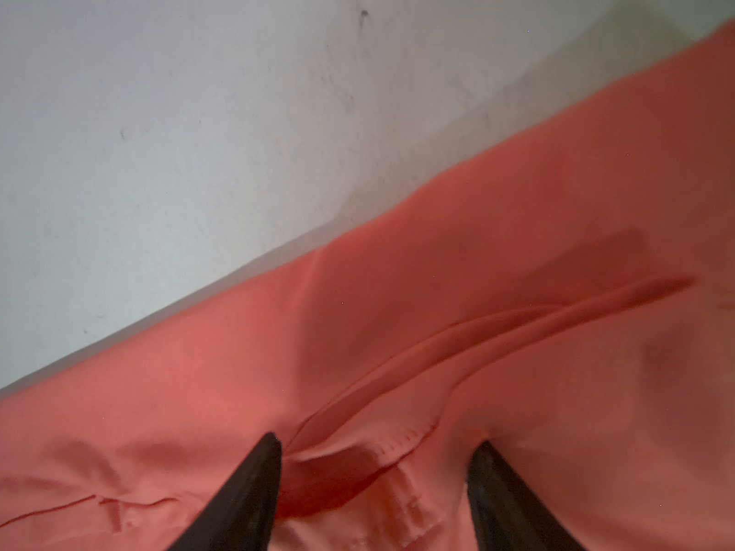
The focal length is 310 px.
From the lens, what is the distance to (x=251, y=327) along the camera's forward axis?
114mm

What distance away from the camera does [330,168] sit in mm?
97

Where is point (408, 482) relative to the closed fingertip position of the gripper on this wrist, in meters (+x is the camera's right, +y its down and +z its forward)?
(0.014, 0.013, 0.006)

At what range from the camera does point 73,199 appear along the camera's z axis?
0.130 metres

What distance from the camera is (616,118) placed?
74mm

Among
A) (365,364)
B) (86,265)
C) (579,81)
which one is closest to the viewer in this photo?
(579,81)

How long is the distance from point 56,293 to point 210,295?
0.086 meters

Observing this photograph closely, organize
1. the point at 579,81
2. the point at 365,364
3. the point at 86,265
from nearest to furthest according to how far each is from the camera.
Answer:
the point at 579,81 → the point at 365,364 → the point at 86,265

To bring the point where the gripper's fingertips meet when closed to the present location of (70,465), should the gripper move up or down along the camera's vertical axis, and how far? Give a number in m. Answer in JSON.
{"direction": "down", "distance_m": 0.037}

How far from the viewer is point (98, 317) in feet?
0.448

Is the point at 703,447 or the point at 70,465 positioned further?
the point at 70,465

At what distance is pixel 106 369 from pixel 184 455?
0.168 feet

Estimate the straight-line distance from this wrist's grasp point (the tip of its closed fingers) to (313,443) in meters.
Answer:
0.025

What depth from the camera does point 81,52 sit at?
117 mm

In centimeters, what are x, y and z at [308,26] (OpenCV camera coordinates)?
(-1.7, -6.9, 9.1)

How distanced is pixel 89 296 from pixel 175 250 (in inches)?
2.15

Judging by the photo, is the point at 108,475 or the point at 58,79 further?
the point at 108,475

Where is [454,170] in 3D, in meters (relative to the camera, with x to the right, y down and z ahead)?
(0.024, -0.028, 0.087)

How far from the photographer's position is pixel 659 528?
3.34 inches

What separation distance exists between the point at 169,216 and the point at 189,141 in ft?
0.090

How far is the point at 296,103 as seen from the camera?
9.6 centimetres

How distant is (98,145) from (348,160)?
0.340 feet

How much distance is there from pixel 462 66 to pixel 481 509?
111 mm

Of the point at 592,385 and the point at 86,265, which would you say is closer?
the point at 592,385

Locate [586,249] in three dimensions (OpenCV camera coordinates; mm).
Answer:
(56, -6, 79)

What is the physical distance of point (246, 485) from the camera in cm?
7.2

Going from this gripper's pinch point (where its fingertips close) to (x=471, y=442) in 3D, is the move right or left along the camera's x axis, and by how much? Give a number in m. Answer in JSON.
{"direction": "right", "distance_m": 0.030}
